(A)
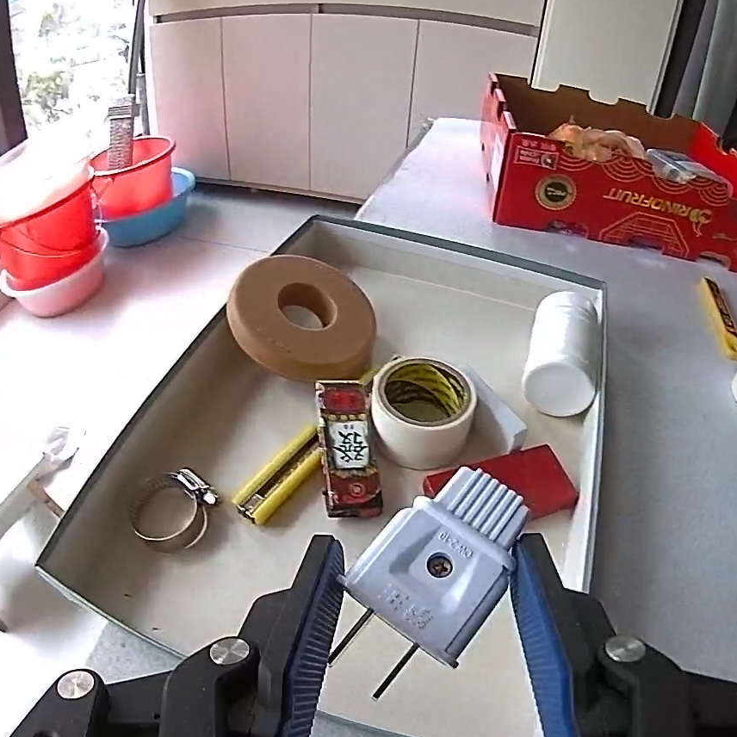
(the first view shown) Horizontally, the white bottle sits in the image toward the right.
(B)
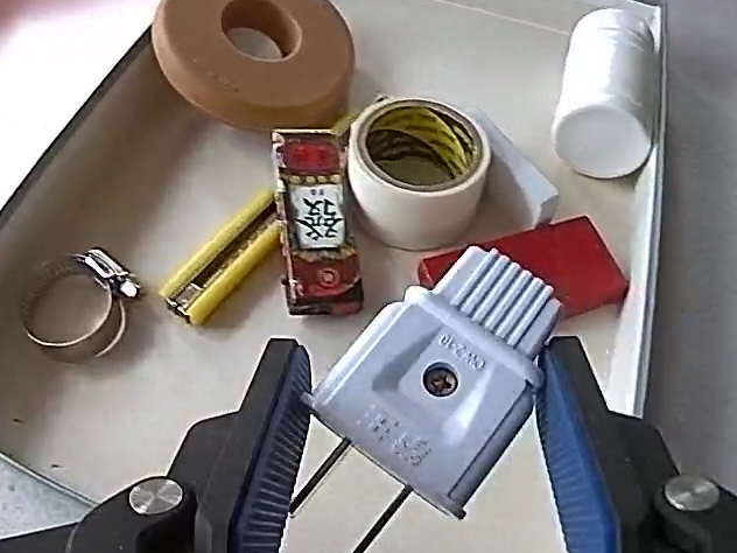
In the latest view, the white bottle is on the right.
